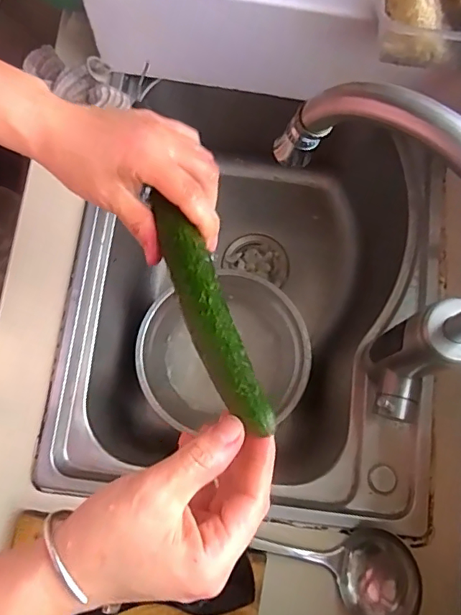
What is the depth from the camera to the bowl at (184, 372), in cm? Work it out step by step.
Edge pixels: (135, 351), (311, 351)
True size parallel to the image plane ≈ 27.2 cm
Size in the image = 311 − 135 = 176 px
Focal length ≈ 500 px
Depth = focal length × true size / size in the image = 500 × 27.2 / 176 = 77.3 cm
